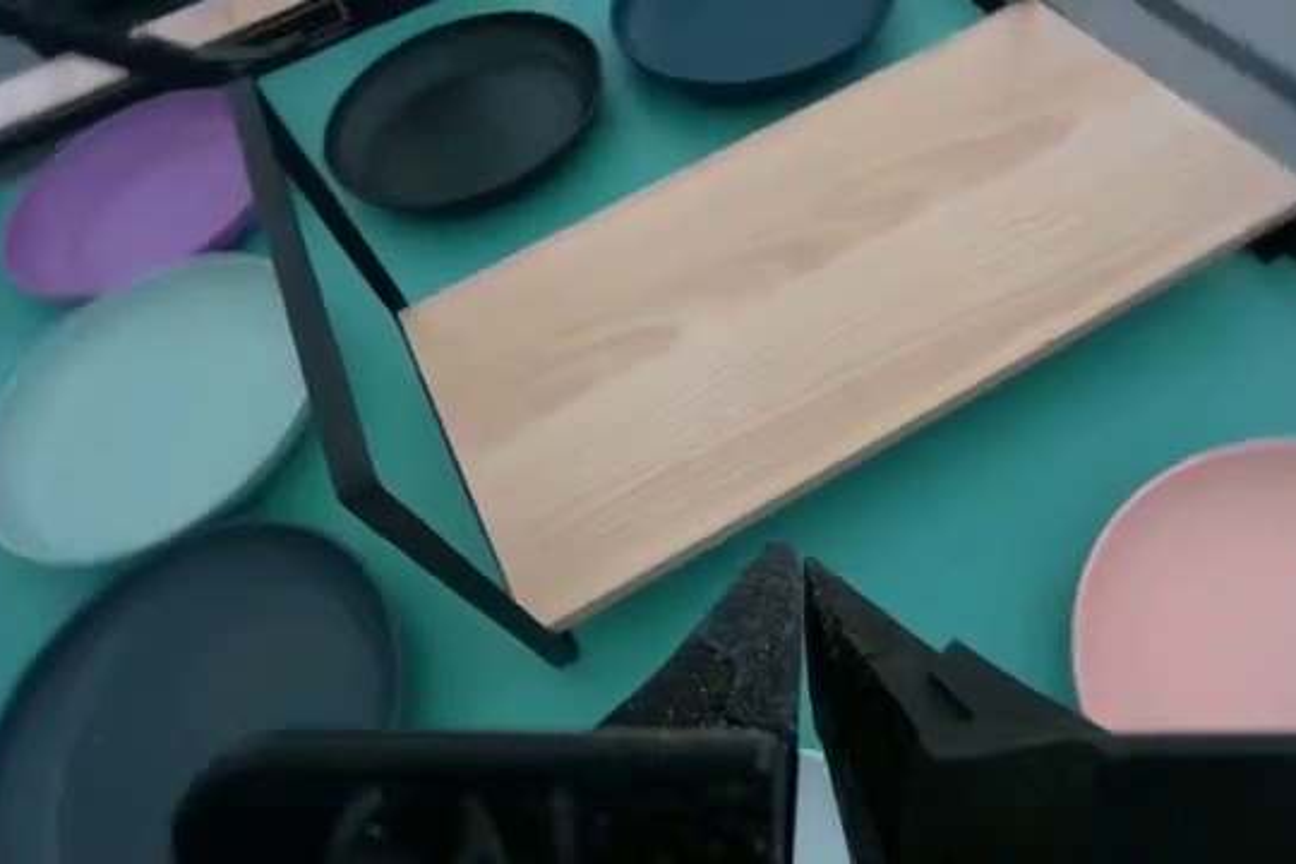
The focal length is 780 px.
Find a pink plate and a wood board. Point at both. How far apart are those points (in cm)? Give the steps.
Pink plate: pixel (1275, 601), depth: about 30.6 cm
Wood board: pixel (685, 358), depth: about 36.6 cm
Gap across the image: about 25.8 cm
Depth gap = 36.6 - 30.6 = 6.0 cm
Distance = sqrt(gap across the image^2 + depth gap^2) = sqrt(25.8^2 + 6.0^2) = 26.5 cm
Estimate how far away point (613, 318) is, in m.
0.384
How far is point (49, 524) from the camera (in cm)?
41.5
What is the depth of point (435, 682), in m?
0.346
